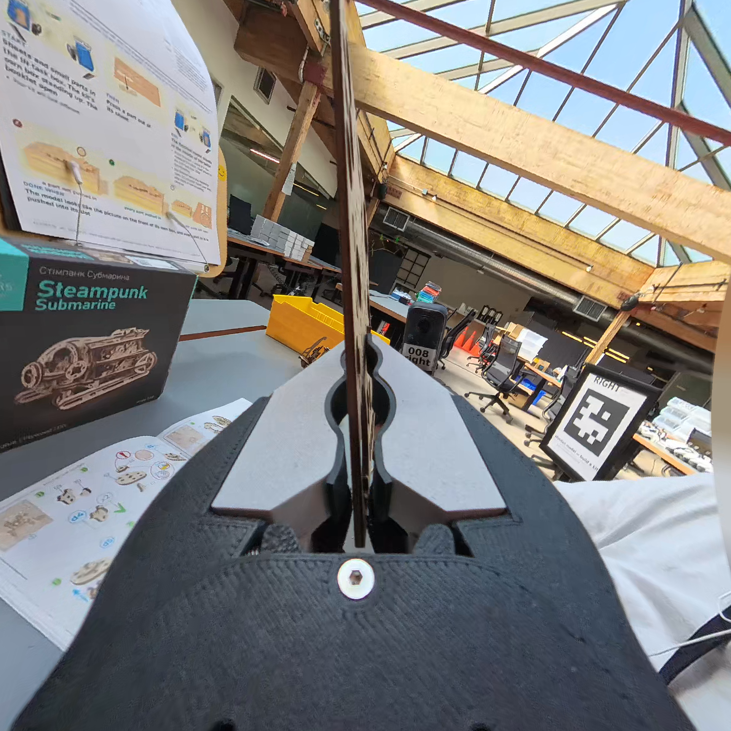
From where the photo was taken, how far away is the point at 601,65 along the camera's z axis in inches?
173.24

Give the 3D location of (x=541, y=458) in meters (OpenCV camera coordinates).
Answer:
(1.763, 0.938, 3.077)

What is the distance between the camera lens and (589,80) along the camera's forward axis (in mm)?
3356

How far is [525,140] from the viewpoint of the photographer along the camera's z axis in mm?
3781

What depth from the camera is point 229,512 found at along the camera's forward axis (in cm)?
6.4

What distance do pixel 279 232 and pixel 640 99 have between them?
413.2cm

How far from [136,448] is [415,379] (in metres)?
0.31

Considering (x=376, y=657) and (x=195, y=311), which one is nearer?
(x=376, y=657)

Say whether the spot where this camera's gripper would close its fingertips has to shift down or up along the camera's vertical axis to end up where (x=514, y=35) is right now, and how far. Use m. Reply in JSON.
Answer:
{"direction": "up", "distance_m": 4.819}

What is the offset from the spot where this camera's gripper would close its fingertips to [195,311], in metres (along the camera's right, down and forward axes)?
(-0.393, -0.112, 0.559)

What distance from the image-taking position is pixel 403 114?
13.155ft

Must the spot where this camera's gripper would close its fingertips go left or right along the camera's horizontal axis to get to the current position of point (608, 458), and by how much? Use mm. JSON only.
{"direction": "right", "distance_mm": 620}

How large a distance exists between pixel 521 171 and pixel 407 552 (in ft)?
16.25

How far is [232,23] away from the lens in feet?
13.64

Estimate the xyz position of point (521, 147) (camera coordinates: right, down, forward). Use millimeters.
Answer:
(1941, -2707, 3808)

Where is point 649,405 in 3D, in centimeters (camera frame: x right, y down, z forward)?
(67.5, 9.5, 72.9)

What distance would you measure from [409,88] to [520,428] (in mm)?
4622

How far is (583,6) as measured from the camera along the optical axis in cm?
407.7

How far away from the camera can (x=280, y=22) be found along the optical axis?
4119mm

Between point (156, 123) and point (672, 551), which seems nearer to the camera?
point (672, 551)

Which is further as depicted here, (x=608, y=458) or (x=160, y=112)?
(x=608, y=458)

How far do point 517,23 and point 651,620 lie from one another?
6.79 m

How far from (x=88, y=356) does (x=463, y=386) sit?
4827 millimetres

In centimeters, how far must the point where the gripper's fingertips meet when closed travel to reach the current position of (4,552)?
27.0

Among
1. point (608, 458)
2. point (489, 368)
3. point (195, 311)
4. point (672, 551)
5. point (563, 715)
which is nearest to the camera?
point (563, 715)

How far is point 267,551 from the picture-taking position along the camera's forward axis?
0.06m

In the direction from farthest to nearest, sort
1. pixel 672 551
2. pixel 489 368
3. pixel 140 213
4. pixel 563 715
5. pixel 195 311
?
1. pixel 489 368
2. pixel 195 311
3. pixel 140 213
4. pixel 672 551
5. pixel 563 715
